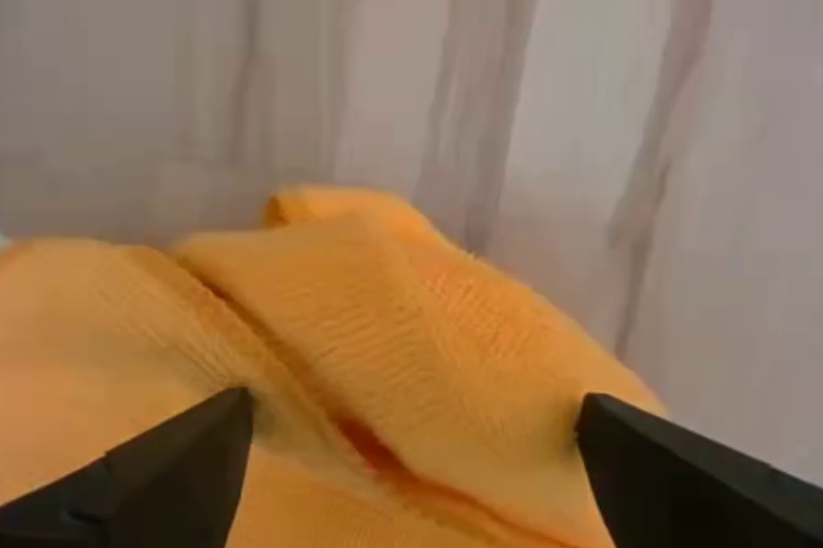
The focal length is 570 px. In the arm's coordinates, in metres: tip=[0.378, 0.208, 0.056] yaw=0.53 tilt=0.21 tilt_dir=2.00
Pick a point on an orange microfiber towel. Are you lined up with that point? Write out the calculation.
Orange microfiber towel: pixel (418, 519)
Spot straight below the gripper: (422, 411)
Offset right in the picture ≈ -0.001 m
Offset up in the picture ≈ -0.021 m
Picture right, in the arm's axes = (cos(yaw), sin(yaw)) = (cos(0.53), sin(0.53)) = (0.863, 0.506)
Picture up, in the arm's axes = (-sin(yaw), cos(yaw)) = (-0.506, 0.863)
Move = offset right · picture right + offset up · picture up = -0.001 · (0.863, 0.506) + (-0.021) · (-0.506, 0.863) = (0.010, -0.019) m
Goal = tip + move = (0.378, 0.208) + (0.010, -0.019) = (0.388, 0.189) m
Length of the move = √(0.010² + (-0.019)²) = 0.021 m
Lined up (within 0.02 m)? 0.021 ≥ 0.02, so no
